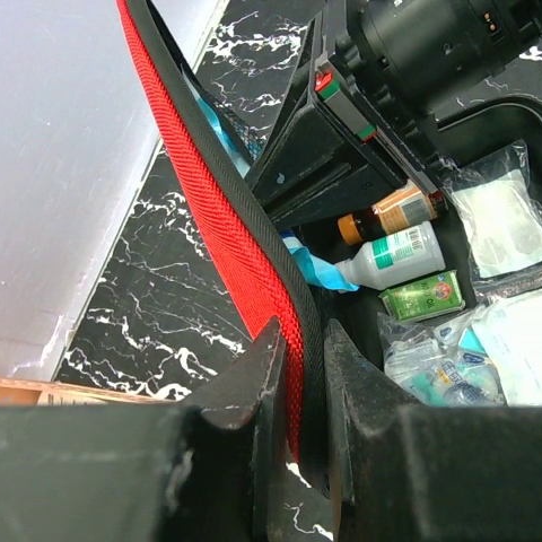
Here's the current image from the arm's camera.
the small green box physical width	35 mm.
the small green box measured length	64 mm.
